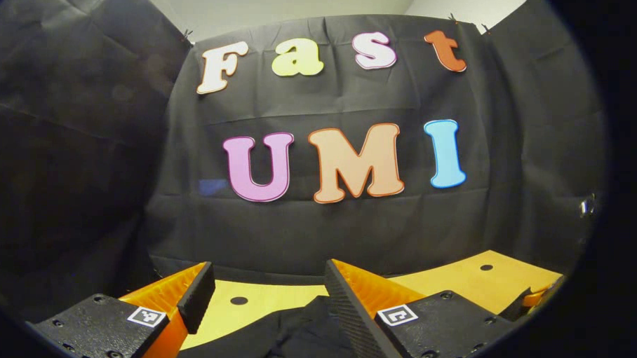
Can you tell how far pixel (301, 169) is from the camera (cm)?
It's about 79.8 cm away.
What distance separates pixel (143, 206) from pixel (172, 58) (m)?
Roughly 0.813 m.
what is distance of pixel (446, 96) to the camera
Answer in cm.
72.4 cm, roughly.
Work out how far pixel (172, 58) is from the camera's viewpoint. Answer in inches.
29.0 in or so.
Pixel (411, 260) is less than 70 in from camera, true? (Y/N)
Y
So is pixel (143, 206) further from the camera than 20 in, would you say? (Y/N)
Y
